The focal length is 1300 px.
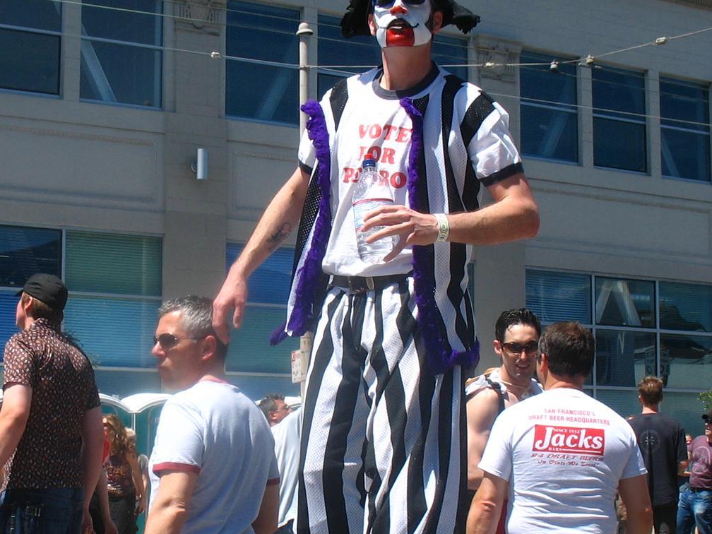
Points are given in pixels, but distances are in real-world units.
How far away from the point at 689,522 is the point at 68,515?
1060cm

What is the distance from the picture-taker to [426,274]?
346cm

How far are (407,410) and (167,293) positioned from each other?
716 inches

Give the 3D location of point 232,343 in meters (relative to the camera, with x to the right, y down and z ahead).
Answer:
(-2.16, 1.34, 22.56)

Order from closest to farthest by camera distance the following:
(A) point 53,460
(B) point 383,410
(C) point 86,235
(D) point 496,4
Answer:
(B) point 383,410
(A) point 53,460
(C) point 86,235
(D) point 496,4

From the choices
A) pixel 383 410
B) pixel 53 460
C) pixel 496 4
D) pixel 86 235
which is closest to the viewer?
pixel 383 410

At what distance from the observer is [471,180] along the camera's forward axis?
12.0 feet

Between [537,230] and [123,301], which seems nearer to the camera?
[537,230]

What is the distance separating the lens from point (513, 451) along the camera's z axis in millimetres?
5199

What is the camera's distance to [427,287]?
345 cm

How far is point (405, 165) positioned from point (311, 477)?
0.89m

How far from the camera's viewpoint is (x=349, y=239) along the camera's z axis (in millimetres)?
3569

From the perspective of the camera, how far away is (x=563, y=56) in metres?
26.1

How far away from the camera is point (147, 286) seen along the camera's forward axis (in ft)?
70.1

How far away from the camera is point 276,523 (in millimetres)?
4281

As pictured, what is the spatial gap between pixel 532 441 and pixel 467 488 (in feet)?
5.43

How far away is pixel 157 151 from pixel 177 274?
206 centimetres

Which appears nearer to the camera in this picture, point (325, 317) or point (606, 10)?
point (325, 317)

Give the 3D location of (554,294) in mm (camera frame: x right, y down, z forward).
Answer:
(3819, 556, 25489)

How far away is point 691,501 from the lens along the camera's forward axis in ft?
48.6

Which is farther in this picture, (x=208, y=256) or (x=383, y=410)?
(x=208, y=256)

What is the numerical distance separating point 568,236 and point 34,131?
10653 mm

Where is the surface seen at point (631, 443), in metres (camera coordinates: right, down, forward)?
(1.11, 0.72, 5.29)
